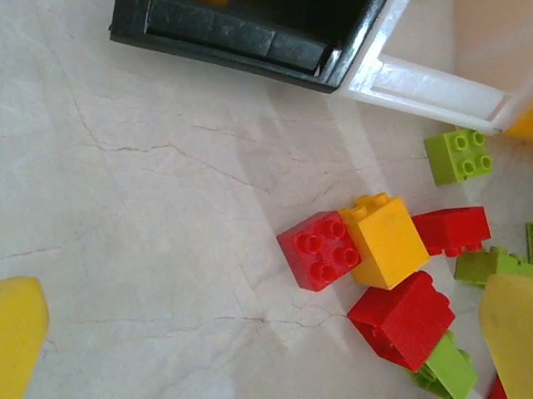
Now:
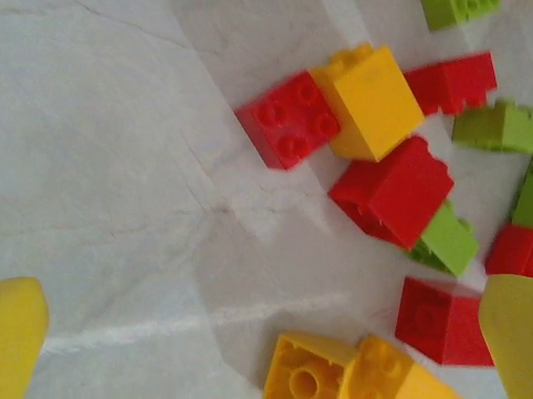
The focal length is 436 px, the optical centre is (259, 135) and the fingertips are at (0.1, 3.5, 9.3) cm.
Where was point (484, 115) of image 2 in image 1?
[480, 260]
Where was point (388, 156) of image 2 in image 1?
[399, 286]
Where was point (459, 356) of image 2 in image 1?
out of view
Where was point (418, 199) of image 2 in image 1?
[423, 327]
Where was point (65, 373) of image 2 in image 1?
out of view
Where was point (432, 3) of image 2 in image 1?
[438, 164]
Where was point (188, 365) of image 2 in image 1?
out of view
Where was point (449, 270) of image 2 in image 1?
[451, 397]
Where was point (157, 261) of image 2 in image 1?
[204, 359]
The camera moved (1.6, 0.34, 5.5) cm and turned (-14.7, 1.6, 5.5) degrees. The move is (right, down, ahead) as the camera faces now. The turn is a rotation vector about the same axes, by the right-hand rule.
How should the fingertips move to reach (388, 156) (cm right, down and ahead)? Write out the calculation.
Match in image 1: (399, 286)
Lens distortion: small
With the camera's turn undone = (399, 286) rotated by (14.7, -1.6, -5.5) degrees = (387, 155)
Disparity in x = 387 - 388 = -1 px, too small to triangulate
Depth ≈ 19.1 cm
Right of the camera = (x - centre x) · depth / focal length = (388 - 259) · 19.1 / 436 = 5.7 cm
Down from the camera = (y - centre y) · depth / focal length = (156 - 135) · 19.1 / 436 = 0.9 cm
Offset = (right, down, depth) - fingertips = (5.7, 0.9, 19.1) - (0.1, 3.5, 9.3) = (5.6, -2.6, 9.8) cm
If I closed now, would that point be between the fingertips? no
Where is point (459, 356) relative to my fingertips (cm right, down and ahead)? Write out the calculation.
Match in image 1: out of view, so can't triangulate
Depth ≈ 19.6 cm
Right of the camera ≈ 9.1 cm
Down from the camera ≈ 10.1 cm
Offset = (right, down, depth) - fingertips = (9.1, 10.1, 19.6) - (0.1, 3.5, 9.3) = (9.0, 6.6, 10.3) cm
If I closed now, would that point be between the fingertips? no
